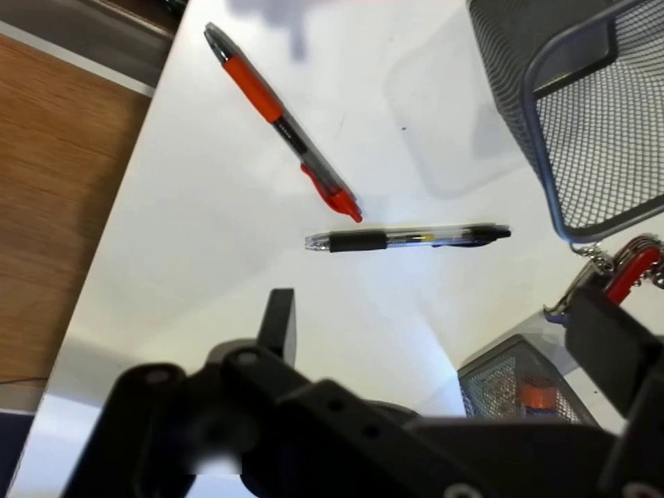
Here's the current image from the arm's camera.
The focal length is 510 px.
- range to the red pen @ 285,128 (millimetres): 284
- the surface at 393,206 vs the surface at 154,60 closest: surface at 393,206
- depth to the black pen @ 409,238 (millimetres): 345
